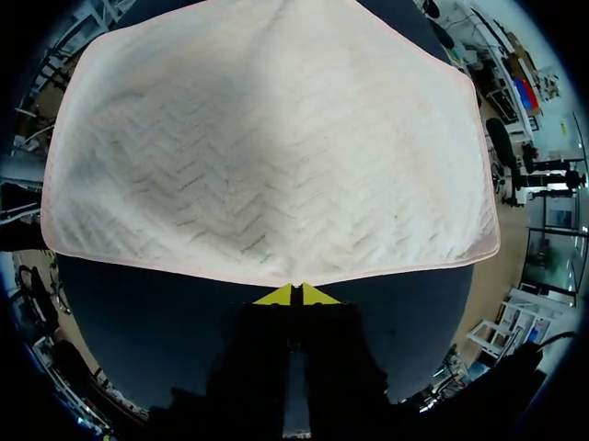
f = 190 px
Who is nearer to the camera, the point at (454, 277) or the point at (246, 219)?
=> The point at (246, 219)
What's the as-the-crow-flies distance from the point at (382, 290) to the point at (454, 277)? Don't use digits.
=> Fourteen centimetres
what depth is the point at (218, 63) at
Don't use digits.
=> Fourteen centimetres
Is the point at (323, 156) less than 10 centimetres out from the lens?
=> No
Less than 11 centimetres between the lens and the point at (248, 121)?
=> No
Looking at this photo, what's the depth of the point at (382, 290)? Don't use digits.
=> Eighteen centimetres
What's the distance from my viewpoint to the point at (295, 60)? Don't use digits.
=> Fifteen centimetres
